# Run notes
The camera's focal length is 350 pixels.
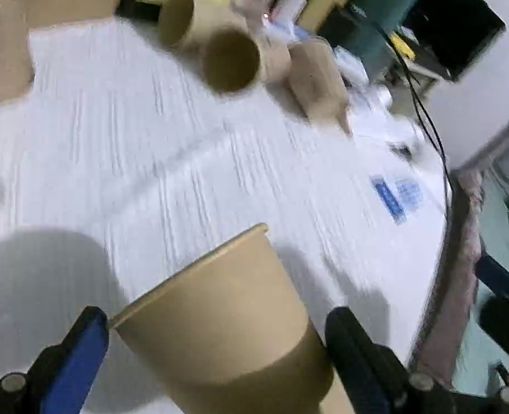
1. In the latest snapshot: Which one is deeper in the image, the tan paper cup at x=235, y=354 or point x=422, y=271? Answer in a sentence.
Ranking point x=422, y=271 and the tan paper cup at x=235, y=354 by depth, the farther comes out as point x=422, y=271.
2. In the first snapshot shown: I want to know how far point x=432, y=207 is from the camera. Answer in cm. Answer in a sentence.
From where the picture was taken, point x=432, y=207 is about 45.1 centimetres away.
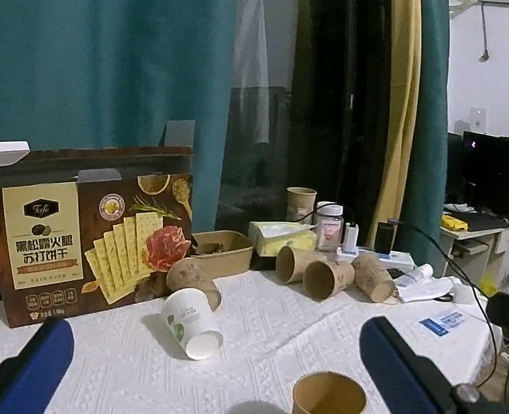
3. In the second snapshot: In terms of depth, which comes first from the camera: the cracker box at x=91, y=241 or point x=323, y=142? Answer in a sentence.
In the comparison between the cracker box at x=91, y=241 and point x=323, y=142, the closer to the camera is the cracker box at x=91, y=241.
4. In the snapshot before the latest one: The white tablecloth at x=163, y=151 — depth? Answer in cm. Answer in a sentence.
The camera sees the white tablecloth at x=163, y=151 at a depth of 27.4 centimetres.
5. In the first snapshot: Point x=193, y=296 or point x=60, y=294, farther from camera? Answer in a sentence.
Between point x=193, y=296 and point x=60, y=294, the one lying at greater depth is point x=60, y=294.
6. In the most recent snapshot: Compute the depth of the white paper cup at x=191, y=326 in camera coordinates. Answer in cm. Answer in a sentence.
The z-distance from the camera to the white paper cup at x=191, y=326 is 42.5 centimetres.
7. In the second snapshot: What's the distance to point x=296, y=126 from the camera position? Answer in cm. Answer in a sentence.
The estimated depth of point x=296, y=126 from the camera is 149.5 centimetres.
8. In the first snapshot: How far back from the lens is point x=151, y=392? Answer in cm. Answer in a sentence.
The depth of point x=151, y=392 is 17.1 centimetres.
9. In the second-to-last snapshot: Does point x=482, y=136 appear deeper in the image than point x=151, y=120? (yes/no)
yes
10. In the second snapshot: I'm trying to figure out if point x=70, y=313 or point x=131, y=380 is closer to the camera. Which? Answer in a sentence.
Of the two, point x=70, y=313 and point x=131, y=380, the one nearest the camera is point x=131, y=380.
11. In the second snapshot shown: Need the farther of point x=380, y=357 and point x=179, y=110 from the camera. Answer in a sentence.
As for point x=380, y=357 and point x=179, y=110, the farther away is point x=179, y=110.
